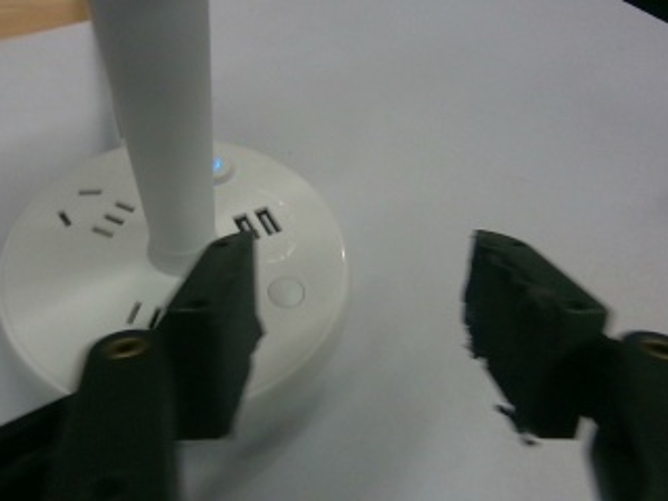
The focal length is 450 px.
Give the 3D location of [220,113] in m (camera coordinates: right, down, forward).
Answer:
(-0.062, -0.075, 0.245)

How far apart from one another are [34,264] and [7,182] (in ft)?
0.261

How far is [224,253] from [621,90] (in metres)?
0.364

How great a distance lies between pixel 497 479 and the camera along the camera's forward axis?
6.24 inches

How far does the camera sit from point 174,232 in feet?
0.443

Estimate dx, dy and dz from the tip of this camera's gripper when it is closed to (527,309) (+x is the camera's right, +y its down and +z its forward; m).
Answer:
(0.027, 0.003, -0.034)

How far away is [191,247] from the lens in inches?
5.59

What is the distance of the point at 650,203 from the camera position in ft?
0.877

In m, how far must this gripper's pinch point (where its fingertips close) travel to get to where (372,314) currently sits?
0.077

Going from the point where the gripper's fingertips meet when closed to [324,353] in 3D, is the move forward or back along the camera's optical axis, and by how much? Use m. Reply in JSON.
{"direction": "forward", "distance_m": 0.035}

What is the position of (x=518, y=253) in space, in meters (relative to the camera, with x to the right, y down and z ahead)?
(0.037, 0.001, 0.092)

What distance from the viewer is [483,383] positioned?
17.9 centimetres

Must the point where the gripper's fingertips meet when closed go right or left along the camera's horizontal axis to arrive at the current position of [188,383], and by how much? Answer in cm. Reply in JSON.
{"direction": "left", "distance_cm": 3.1}

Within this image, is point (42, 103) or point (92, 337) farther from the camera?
point (42, 103)

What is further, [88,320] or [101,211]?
[101,211]

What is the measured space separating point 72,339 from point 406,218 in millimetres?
152

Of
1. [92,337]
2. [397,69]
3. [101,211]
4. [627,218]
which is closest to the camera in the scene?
[92,337]

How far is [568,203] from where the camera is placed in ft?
0.834

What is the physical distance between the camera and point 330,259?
0.164 metres

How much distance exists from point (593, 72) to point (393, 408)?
324 mm

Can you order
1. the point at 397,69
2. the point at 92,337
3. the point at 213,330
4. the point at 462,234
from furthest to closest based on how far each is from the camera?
the point at 397,69 → the point at 462,234 → the point at 92,337 → the point at 213,330

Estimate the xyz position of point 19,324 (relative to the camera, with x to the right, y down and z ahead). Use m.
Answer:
(-0.092, 0.022, 0.129)

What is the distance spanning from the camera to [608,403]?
66mm

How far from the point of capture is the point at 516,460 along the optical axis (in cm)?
16.4

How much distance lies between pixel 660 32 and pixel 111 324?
51.7 cm

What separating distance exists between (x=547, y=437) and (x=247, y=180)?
137 mm

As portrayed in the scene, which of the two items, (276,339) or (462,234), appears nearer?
(276,339)
